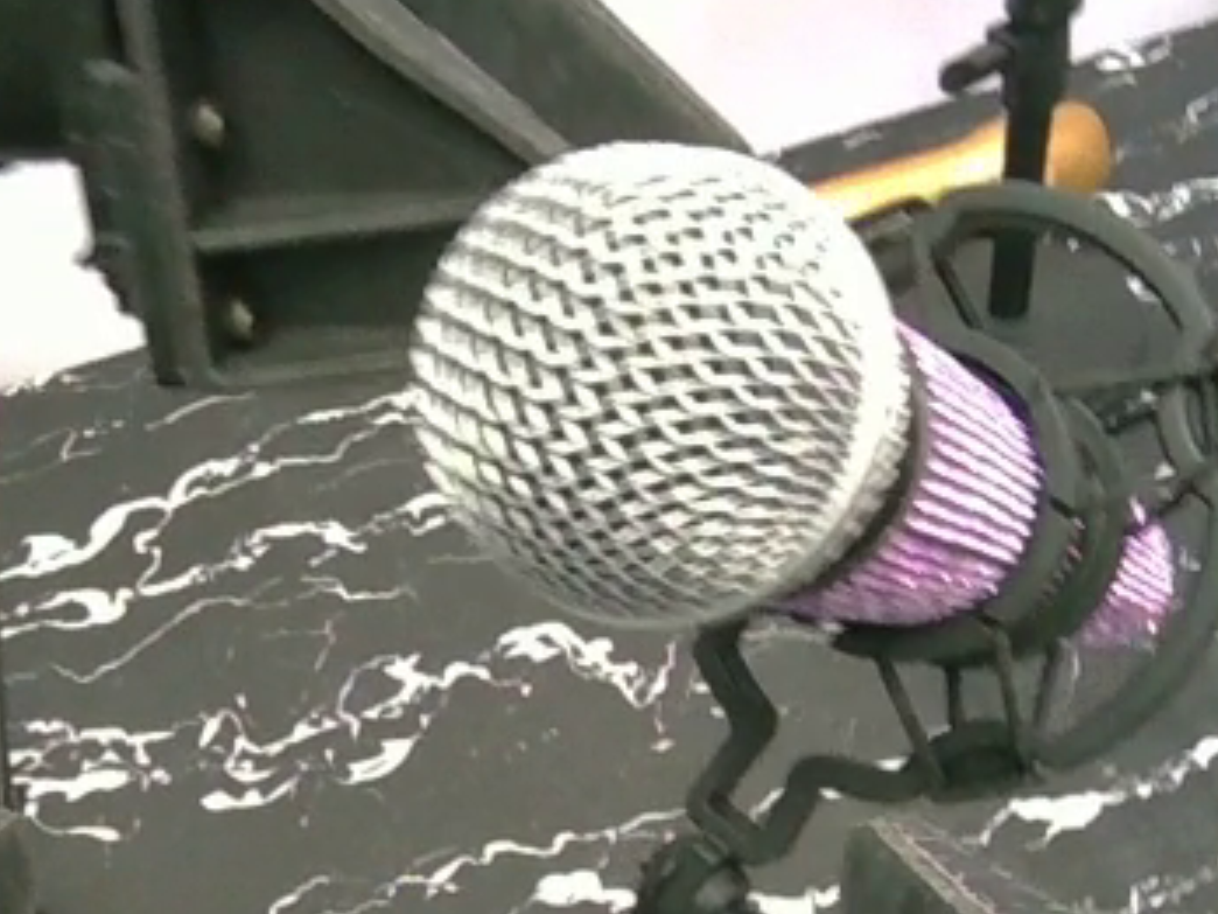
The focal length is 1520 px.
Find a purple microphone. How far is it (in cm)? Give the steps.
Pixel: (719, 453)
Edge pixels: (723, 150), (730, 619)
Apparent span = sqrt((730 - 723)**2 + (619 - 150)**2) = 469 px
Actual span ~ 4.9 cm
Depth = focal length * actual span / apparent span = 1520 * 4.9 / 469 = 15.9 cm
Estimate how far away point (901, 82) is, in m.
0.761
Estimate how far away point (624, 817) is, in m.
0.516
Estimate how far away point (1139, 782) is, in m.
0.492
